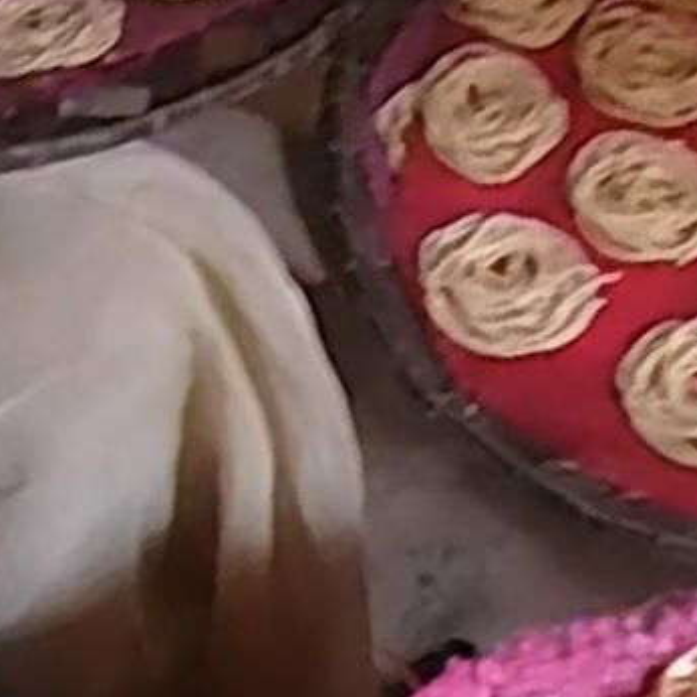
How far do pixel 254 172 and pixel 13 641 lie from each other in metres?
0.24

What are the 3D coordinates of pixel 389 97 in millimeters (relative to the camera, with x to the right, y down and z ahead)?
(19, -115, 733)

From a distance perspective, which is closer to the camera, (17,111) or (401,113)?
(17,111)

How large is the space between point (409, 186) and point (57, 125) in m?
0.17

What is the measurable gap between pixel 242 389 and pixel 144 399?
44mm

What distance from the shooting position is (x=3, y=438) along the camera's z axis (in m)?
0.57

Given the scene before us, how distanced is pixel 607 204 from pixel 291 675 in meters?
0.25

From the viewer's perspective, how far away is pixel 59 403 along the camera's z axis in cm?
57.3

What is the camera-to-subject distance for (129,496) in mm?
606

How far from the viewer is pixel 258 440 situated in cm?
62.9

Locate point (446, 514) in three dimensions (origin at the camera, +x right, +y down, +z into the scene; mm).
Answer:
(64, 109, 1066)

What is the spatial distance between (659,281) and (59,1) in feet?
0.93

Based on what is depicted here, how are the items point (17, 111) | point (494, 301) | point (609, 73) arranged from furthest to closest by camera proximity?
1. point (609, 73)
2. point (494, 301)
3. point (17, 111)

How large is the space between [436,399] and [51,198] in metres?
0.17

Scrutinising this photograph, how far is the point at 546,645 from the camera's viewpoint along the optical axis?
0.48 metres

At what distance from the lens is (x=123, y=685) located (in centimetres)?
60.9

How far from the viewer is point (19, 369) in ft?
1.84

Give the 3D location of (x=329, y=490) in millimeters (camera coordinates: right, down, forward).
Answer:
(-8, 57, 648)

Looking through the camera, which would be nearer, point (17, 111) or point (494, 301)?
point (17, 111)

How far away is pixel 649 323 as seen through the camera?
679 millimetres

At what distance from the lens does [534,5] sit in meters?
0.78

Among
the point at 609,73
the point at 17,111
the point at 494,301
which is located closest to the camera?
the point at 17,111
